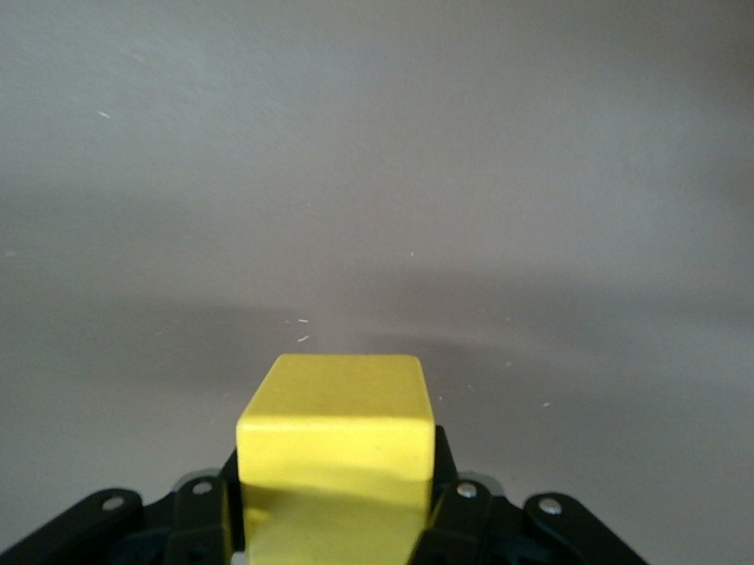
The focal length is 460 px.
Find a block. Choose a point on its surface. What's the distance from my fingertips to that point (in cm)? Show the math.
Where the fingertips would meet: at (349, 450), depth ≈ 16.4 cm
Block: at (336, 429), depth ≈ 11.7 cm
Ahead = object depth - fingertip depth = 11.7 - 16.4 = -4.7 cm
Right of the fingertips ≈ 0.0 cm
Down from the fingertips ≈ -2.2 cm
Distance = √(ahead² + right² + down²) = √((-4.7)² + 0.0² + (-2.2)²) = 5.2 cm
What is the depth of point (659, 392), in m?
0.269
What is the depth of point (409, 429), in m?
0.118
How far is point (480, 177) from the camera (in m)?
0.243
